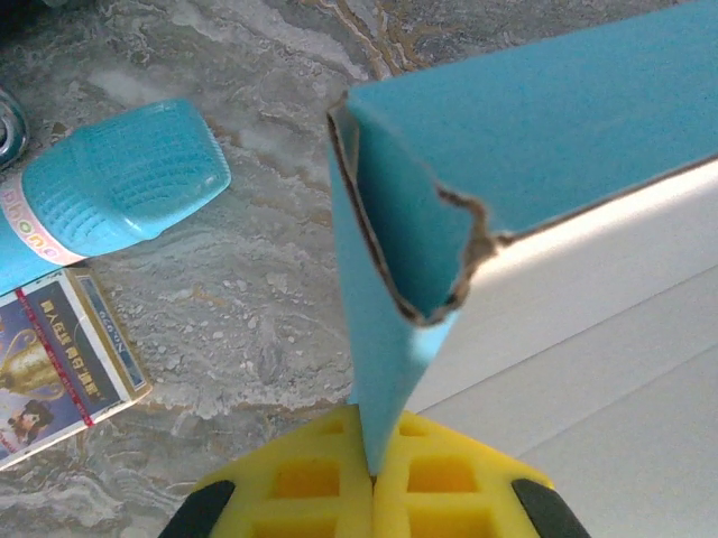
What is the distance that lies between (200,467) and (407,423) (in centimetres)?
14.8

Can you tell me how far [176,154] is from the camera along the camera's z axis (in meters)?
0.149

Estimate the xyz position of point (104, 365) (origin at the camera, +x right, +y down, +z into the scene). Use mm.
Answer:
(-101, 37, 170)

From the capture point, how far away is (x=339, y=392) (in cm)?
19.5

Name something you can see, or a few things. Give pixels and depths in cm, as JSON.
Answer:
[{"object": "printed pack", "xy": [62, 359], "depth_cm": 16.8}]

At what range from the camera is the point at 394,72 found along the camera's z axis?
19.5 cm

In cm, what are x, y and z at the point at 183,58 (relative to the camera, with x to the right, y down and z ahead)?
(-7.8, -9.1, 18.8)

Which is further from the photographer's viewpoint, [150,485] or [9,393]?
[150,485]

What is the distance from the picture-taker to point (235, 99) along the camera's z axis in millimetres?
190

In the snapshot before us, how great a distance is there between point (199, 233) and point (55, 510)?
0.440 feet

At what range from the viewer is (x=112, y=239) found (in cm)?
15.7

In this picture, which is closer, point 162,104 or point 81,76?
point 162,104

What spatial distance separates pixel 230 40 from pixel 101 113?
0.063m

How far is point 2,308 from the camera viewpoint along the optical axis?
0.545ft

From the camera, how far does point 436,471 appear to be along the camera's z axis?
70 millimetres

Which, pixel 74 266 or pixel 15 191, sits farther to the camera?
pixel 74 266

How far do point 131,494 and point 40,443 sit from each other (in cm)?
4.5

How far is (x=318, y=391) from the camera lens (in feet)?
0.641
